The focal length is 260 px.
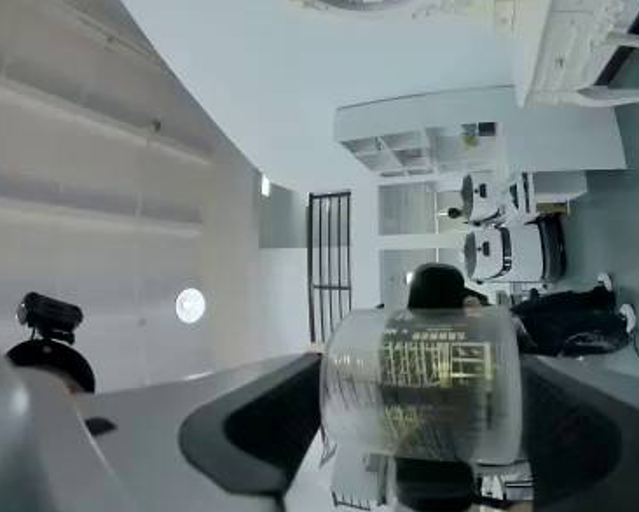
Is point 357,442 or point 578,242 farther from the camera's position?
point 578,242

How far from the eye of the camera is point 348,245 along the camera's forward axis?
421.7 centimetres

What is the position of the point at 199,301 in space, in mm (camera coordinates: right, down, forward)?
(-1903, 721, 4334)

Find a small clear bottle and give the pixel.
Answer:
(421, 394)

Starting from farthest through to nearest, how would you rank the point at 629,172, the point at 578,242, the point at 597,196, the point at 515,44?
1. the point at 578,242
2. the point at 597,196
3. the point at 629,172
4. the point at 515,44

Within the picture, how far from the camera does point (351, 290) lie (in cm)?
411.8

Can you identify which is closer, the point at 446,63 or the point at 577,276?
the point at 446,63

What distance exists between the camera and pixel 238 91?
1670 mm

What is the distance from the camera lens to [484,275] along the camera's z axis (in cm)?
235.4

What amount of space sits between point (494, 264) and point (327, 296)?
2.751m

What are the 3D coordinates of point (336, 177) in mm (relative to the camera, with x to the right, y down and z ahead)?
(183, -1011, 3365)

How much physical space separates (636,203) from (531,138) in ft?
2.503

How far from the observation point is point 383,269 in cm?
391.6

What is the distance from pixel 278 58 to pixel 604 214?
2.403 m

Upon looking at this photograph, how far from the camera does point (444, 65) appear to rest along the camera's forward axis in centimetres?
111.3

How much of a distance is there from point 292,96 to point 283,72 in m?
0.263

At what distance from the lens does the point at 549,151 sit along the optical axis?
105.2 cm

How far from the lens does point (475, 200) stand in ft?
8.024
